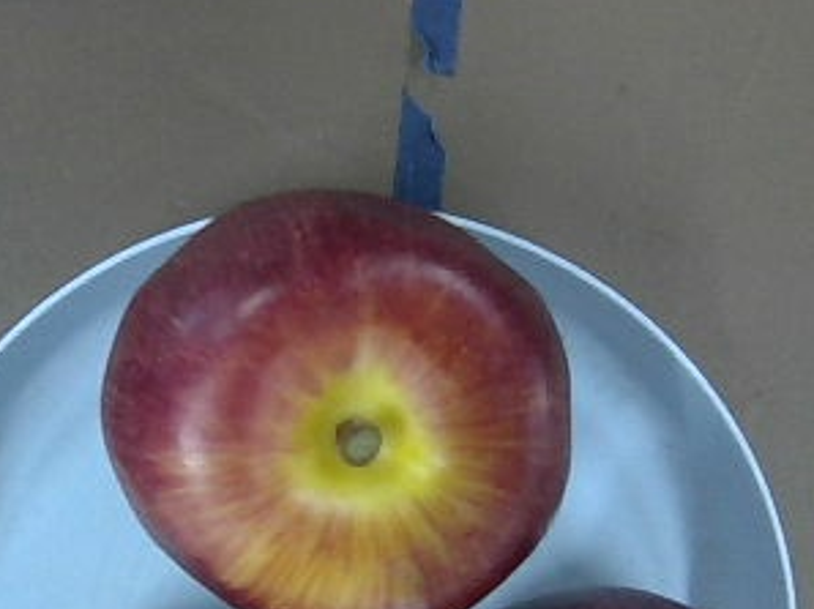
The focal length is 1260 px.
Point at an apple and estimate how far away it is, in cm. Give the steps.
Position in the image: (337, 383)
Edges: (179, 249), (506, 575)
Apparent size = sqrt((506 - 179)**2 + (575 - 249)**2) = 462 px
Physical size ~ 7.4 cm
Depth = focal length * physical size / apparent size = 1260 * 7.4 / 462 = 20.2 cm
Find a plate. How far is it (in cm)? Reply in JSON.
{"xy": [20, 574], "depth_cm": 26.7}
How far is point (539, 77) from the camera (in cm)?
25.3
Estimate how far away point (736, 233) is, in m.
0.256
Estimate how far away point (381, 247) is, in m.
0.191
